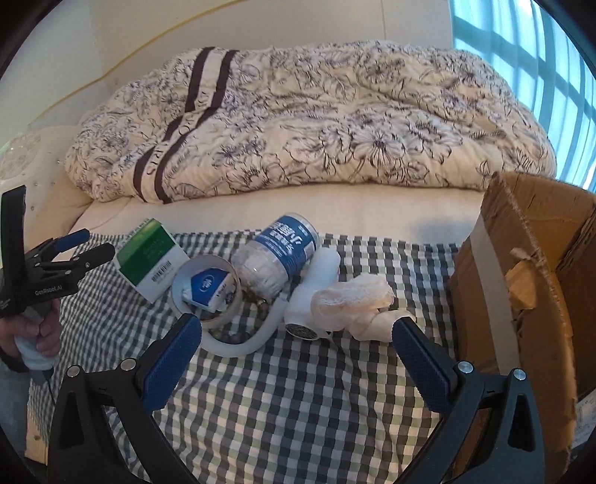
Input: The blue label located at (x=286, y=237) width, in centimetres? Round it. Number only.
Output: 5
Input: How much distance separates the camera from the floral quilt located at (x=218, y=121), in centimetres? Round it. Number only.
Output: 51
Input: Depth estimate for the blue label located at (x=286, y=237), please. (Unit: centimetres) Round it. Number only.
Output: 23
